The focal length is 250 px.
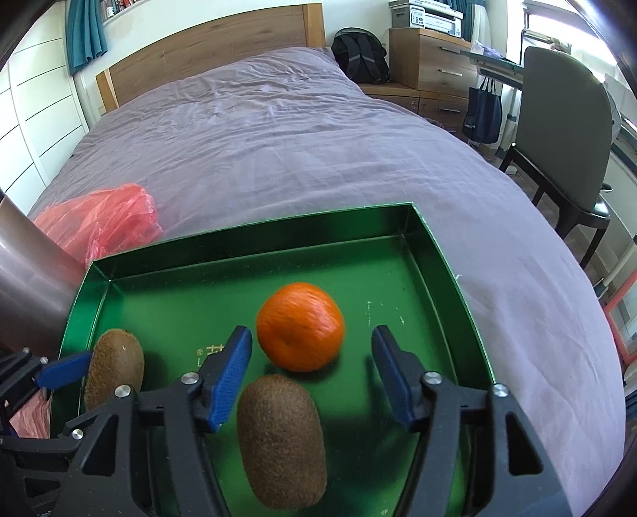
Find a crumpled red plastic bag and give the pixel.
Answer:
[100, 223]

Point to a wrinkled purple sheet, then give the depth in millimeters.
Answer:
(279, 139), 336 millimeters

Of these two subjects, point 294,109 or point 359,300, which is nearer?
point 359,300

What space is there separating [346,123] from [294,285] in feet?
1.218

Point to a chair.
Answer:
(565, 131)

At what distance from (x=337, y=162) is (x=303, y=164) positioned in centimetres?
4.0

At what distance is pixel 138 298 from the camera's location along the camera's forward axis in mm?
177

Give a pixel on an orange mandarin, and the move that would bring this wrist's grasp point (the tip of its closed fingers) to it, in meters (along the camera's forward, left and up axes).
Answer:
[301,326], offset (-0.016, 0.006, 0.008)

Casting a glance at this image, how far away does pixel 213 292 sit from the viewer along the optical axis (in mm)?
173

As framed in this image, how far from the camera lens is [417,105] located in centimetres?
111.7

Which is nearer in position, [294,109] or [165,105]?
[294,109]

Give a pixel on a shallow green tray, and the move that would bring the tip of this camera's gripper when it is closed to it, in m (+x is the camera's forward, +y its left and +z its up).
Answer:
(385, 292), offset (0.029, -0.049, 0.019)

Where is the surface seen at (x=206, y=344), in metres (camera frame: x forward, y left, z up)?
(0.147, 0.070, -0.052)

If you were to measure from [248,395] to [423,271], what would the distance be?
133 mm

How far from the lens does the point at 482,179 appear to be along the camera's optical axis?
0.811 ft

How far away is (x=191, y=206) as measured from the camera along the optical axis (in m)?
0.240

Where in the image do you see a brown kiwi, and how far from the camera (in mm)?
(281,440), 81 mm

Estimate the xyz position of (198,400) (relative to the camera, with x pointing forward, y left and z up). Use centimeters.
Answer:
(6.8, 3.8, -4.5)

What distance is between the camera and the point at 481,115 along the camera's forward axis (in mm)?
914

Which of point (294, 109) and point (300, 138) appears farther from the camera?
point (294, 109)

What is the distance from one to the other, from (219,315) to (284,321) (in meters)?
0.068

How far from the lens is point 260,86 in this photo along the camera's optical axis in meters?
0.722

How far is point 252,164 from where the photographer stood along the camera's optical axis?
0.936 feet
